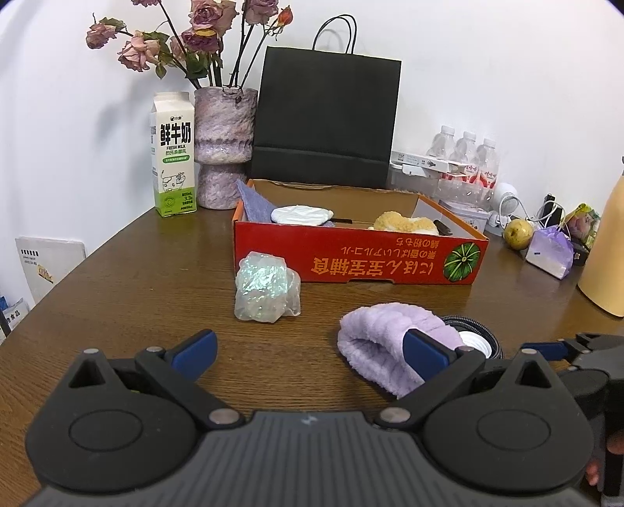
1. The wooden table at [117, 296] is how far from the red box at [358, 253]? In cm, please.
28cm
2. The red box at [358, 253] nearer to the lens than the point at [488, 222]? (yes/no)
Yes
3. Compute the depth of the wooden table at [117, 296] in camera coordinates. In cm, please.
27cm
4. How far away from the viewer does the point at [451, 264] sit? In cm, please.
34cm
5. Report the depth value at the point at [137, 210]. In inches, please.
26in
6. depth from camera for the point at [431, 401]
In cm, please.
6cm
